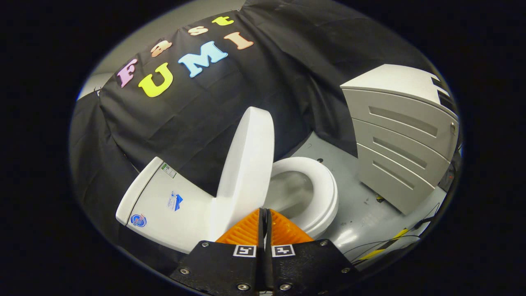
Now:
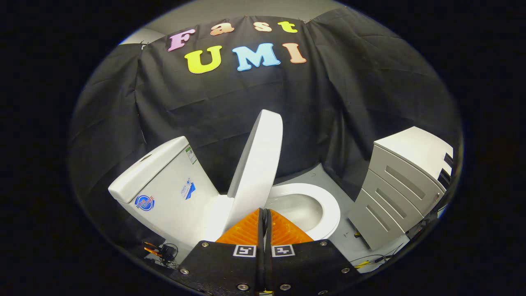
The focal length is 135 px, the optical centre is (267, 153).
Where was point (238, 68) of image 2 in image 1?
[190, 75]
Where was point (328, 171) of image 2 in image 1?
[323, 136]
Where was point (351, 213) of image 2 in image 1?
[361, 175]
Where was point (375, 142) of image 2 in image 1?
[343, 86]
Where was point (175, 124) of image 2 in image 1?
[159, 149]
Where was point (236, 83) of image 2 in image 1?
[194, 89]
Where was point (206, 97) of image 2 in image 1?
[174, 112]
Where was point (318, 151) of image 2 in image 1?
[305, 120]
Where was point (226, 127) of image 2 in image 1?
[204, 132]
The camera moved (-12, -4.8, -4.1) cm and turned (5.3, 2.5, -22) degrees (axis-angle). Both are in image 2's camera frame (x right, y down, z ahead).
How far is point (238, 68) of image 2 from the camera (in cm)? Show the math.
In image 1: (190, 75)
Lens distortion: too large to triangulate
Depth by eye ≈ 88.9 cm
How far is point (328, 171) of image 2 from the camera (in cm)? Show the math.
In image 1: (323, 136)
Lens distortion: too large to triangulate
Depth by eye ≈ 118.9 cm
